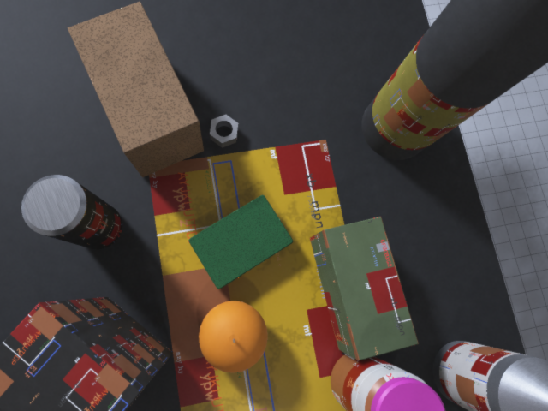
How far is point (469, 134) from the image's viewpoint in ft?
4.971

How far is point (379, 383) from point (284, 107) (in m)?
0.333

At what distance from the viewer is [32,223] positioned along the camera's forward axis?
13.24 inches

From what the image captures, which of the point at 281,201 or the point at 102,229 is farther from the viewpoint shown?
the point at 281,201

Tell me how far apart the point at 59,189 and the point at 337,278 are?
269 millimetres

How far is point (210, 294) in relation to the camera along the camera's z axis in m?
0.471

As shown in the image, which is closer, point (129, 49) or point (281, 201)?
point (129, 49)

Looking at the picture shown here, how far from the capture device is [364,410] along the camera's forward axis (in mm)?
350

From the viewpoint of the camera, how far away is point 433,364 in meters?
0.484

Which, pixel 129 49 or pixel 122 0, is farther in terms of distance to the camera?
pixel 122 0

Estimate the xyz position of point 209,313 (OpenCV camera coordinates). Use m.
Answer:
(-0.067, 0.112, 0.426)

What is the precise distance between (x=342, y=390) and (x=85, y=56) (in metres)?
0.423

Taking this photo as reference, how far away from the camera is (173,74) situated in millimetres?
420

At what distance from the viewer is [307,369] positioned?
0.467 m

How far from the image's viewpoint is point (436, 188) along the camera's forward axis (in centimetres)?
52.7

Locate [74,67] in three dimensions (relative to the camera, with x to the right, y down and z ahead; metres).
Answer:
(-0.248, -0.171, 0.505)

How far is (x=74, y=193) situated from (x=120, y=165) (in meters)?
0.149

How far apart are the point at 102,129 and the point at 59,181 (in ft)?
0.548

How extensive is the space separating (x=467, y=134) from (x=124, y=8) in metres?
1.379

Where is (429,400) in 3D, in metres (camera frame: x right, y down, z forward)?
(0.124, 0.156, 0.337)

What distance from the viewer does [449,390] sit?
1.478ft
